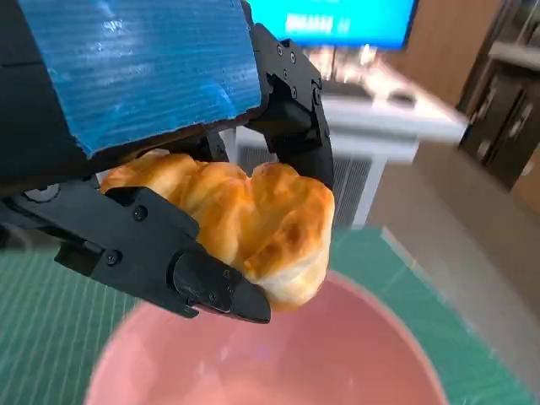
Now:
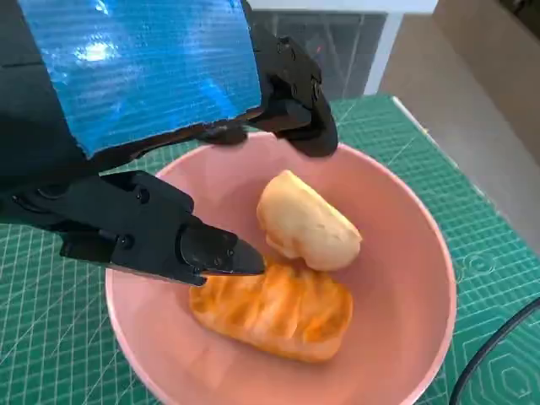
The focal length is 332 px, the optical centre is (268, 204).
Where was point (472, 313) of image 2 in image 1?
out of view
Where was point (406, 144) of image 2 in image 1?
[395, 276]
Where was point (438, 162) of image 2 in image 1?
[427, 295]
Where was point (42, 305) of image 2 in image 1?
out of view
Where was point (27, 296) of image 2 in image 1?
out of view
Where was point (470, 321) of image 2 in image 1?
out of view
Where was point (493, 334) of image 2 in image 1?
out of view
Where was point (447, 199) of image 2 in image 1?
[438, 334]
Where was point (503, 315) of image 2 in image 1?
out of view
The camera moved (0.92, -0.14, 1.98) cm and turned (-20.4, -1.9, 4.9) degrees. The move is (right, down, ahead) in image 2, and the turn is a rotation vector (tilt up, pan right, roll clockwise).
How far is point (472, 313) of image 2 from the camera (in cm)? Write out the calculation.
In image 1: out of view, so can't triangulate
Depth: about 27.4 cm
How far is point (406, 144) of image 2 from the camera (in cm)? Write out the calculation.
In image 1: (395, 276)
Lens distortion: small
Corrected for the turn = (395, 276) rotated by (20.4, 1.9, -4.9) degrees = (408, 145)
Disparity in x = 408 - 406 = 2 px, too small to triangulate
Depth: about 40.9 cm
